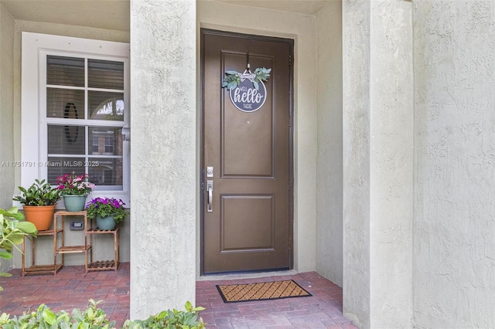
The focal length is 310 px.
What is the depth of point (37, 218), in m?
3.215
